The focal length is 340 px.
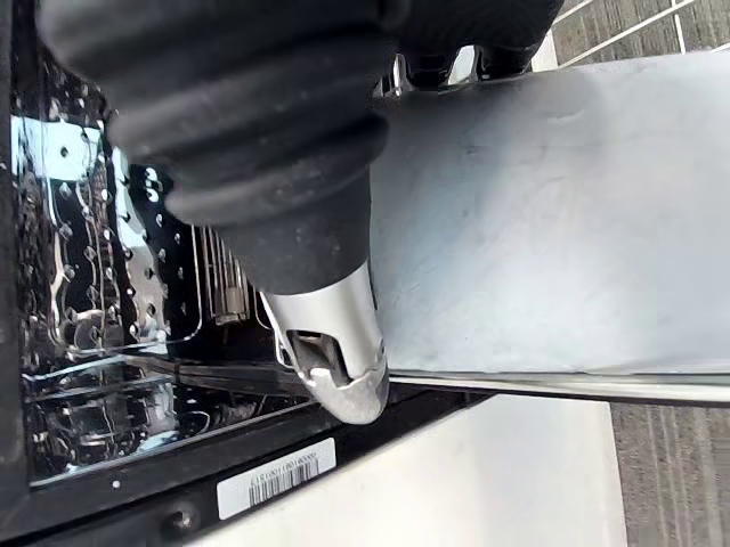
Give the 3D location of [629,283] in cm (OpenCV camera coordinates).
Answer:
(6.5, -0.1, 8.2)

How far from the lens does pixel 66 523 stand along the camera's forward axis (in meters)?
0.104

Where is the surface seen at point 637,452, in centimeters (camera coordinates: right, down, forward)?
(41.4, 24.7, 50.8)

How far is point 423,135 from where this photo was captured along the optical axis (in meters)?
0.097

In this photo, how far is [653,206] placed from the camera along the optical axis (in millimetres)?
81

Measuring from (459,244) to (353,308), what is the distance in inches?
1.56

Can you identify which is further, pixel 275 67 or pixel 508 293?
pixel 508 293

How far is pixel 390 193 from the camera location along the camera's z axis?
98mm

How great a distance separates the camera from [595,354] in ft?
0.275

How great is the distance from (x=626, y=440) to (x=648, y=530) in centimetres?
12.5

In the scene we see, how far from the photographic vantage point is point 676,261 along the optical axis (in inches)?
3.17

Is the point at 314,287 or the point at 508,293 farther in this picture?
the point at 508,293

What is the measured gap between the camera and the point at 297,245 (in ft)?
0.197

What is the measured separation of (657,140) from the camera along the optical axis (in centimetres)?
8.1

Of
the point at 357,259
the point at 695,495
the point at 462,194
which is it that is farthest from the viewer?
the point at 695,495

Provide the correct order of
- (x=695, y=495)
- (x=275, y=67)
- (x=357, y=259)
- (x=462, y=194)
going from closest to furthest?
(x=275, y=67)
(x=357, y=259)
(x=462, y=194)
(x=695, y=495)

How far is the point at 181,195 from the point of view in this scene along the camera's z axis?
5.4 cm

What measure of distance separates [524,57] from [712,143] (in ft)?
0.161

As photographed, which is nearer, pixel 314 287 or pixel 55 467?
pixel 314 287

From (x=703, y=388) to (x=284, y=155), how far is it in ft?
0.336

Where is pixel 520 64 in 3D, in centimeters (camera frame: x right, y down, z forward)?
(4.6, -6.2, 9.7)

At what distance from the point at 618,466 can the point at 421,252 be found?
0.637 metres

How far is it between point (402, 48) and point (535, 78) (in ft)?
0.126
